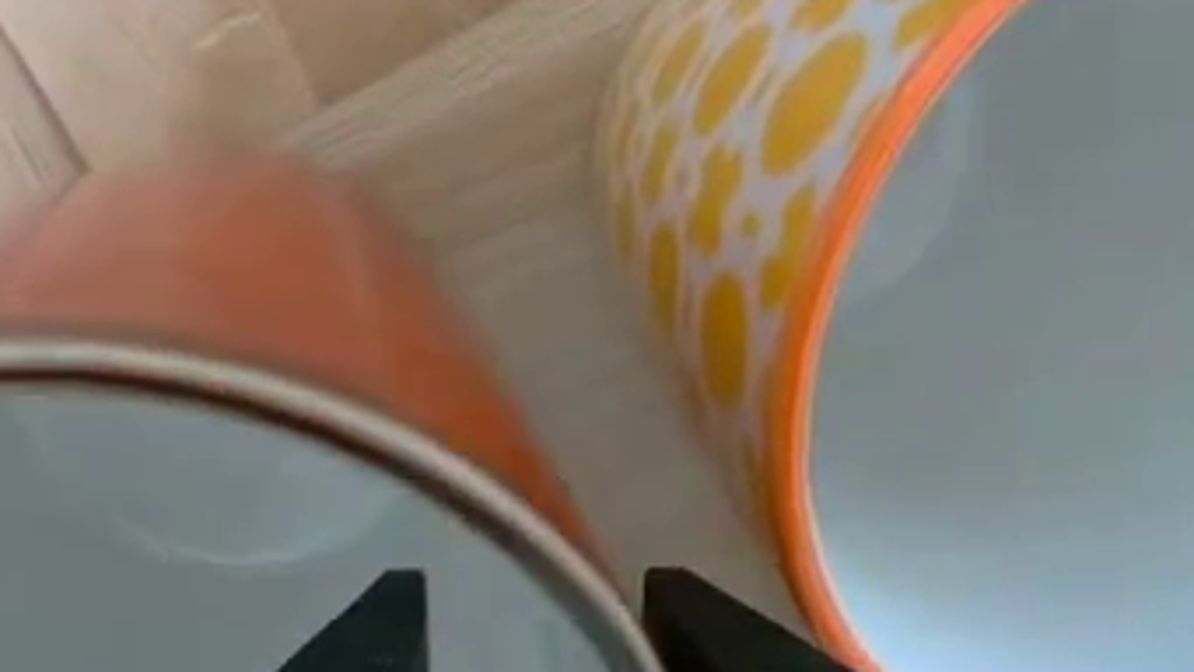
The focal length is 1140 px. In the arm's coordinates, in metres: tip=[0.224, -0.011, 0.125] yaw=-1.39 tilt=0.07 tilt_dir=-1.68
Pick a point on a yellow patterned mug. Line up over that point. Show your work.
Yellow patterned mug: pixel (1104, 554)
Spot straight below the gripper: (469, 328)
Error right in the picture ≈ 0.065 m
Error up in the picture ≈ -0.004 m
Picture right, in the arm's axes = (cos(yaw), sin(yaw)) = (cos(-1.39), sin(-1.39)) = (0.180, -0.984)
Picture up, in the arm's axes = (-sin(yaw), cos(yaw)) = (0.984, 0.180)
Move = error right × picture right + error up × picture up = 0.065 × (0.180, -0.984) + (-0.004) × (0.984, 0.180) = (0.008, -0.065) m
Target = tip + move = (0.224, -0.011) + (0.008, -0.065) = (0.232, -0.076) m
Length of the move = √(0.008² + (-0.065)²) = 0.065 m
Lined up to begin with (within 0.02 m)? 0.065 ≥ 0.02, so no
